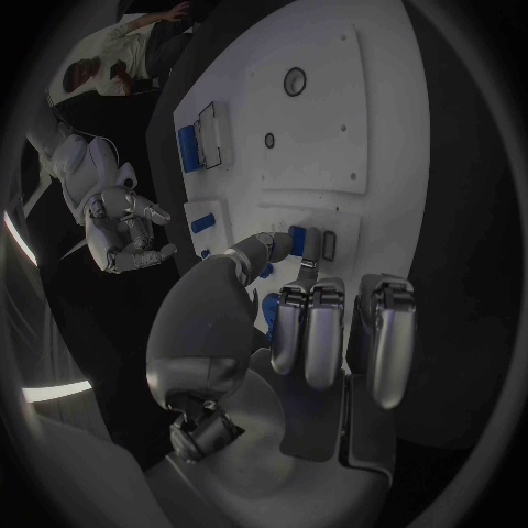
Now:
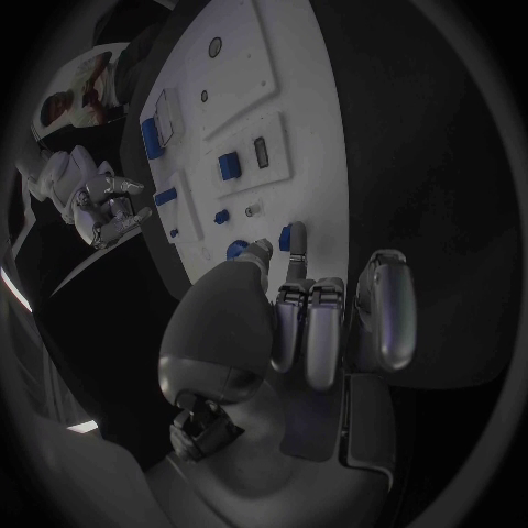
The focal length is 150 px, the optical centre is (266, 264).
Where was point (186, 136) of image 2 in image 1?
[235, 168]
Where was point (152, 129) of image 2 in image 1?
[191, 140]
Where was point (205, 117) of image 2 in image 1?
[266, 166]
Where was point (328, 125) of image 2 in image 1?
[399, 253]
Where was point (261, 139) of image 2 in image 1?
[333, 234]
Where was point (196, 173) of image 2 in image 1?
[242, 213]
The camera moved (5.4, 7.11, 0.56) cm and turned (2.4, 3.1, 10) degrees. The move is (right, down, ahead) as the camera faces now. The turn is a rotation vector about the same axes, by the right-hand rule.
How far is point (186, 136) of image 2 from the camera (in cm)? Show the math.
Match in image 1: (235, 168)
Lens distortion: too large to triangulate
Depth ≈ 17.7 cm
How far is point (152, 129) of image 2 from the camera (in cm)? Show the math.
Match in image 1: (191, 140)
Lens distortion: too large to triangulate
Depth ≈ 17.8 cm
